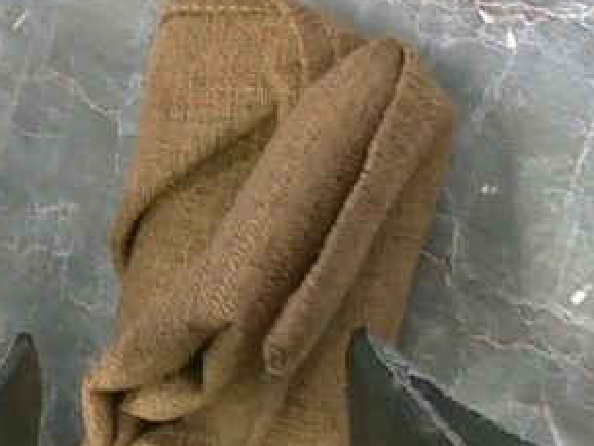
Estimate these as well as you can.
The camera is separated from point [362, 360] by 0.138 m.
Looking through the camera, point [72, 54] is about 0.260 m away.
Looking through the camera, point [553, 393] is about 0.193 m away.
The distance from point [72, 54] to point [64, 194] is 0.042 m.
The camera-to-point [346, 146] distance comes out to 0.179 m.
